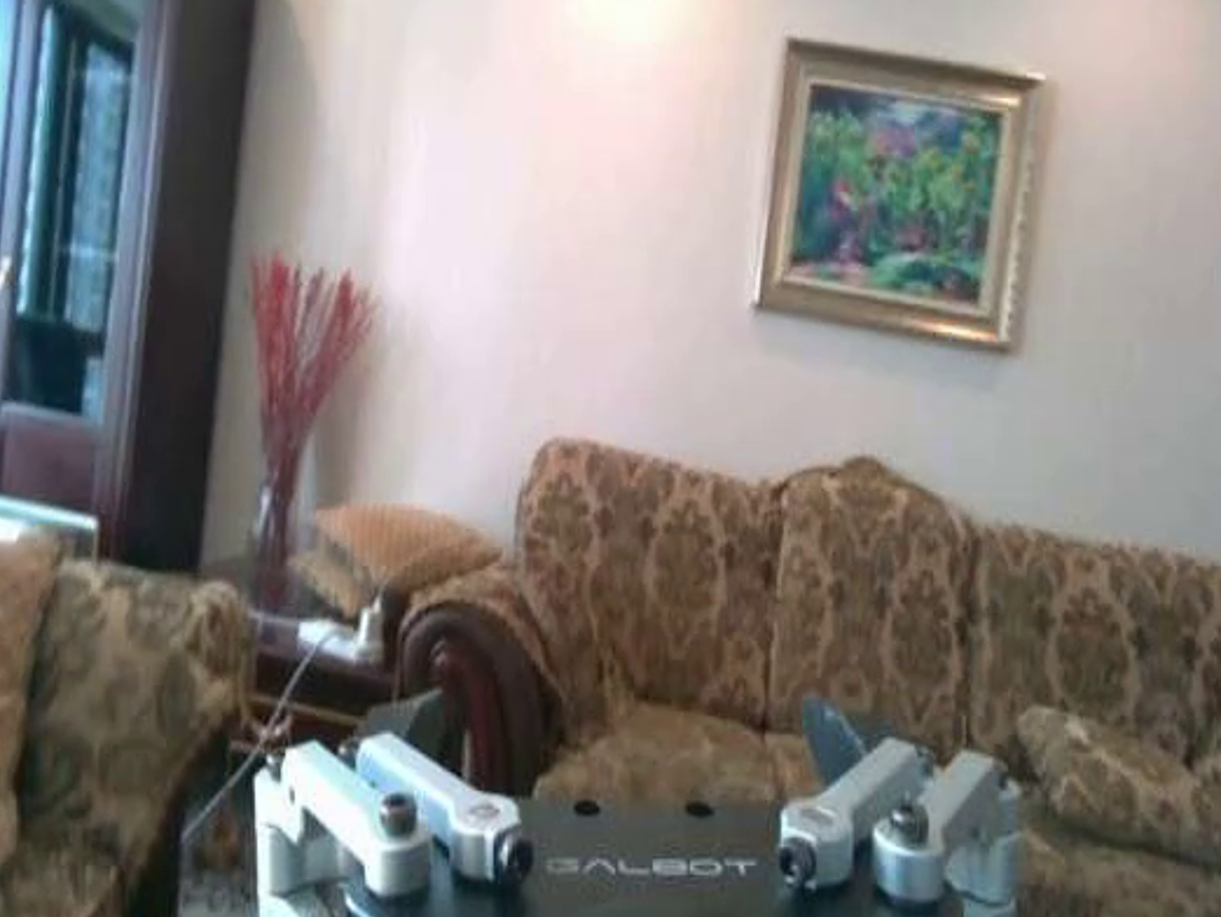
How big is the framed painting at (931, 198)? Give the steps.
Real span ~ 77.7 cm
Opposite edges: (774, 178), (1027, 211)
Span in the image = sqrt((1027 - 774)**2 + (211 - 178)**2) = 255 px
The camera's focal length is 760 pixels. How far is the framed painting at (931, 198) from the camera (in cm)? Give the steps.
Depth = focal length * real span / span in the image = 760 * 77.7 / 255 = 231.6 cm
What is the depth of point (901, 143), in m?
2.376
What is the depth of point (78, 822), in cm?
101.6
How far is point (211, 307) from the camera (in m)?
2.516
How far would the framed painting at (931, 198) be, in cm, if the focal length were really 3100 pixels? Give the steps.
Depth = focal length * real span / span in the image = 3100 * 77.7 / 255 = 944.6 cm
